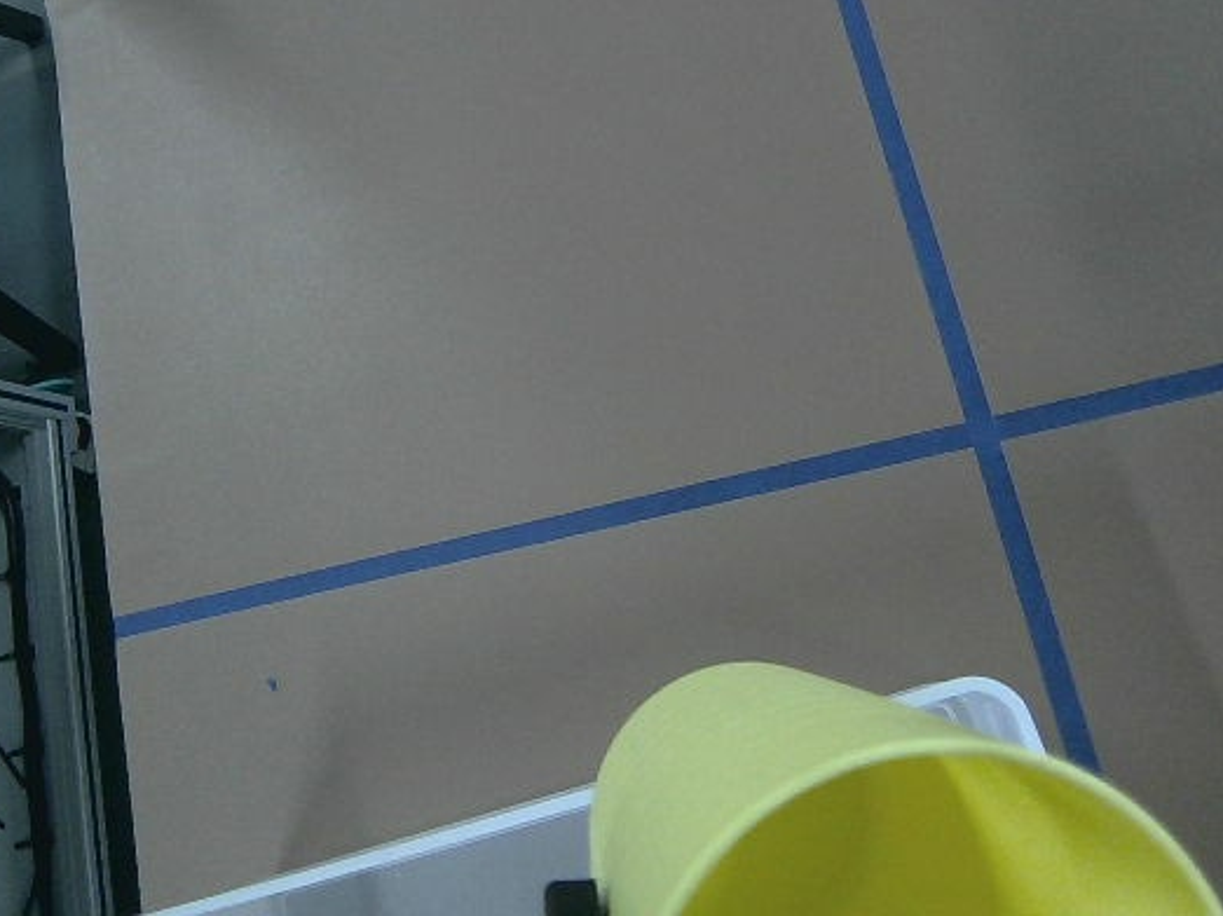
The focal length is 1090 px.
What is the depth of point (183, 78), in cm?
56.0
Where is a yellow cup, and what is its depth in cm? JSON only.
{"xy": [762, 788], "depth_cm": 14.8}
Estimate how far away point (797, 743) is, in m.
0.161
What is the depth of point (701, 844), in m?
0.144
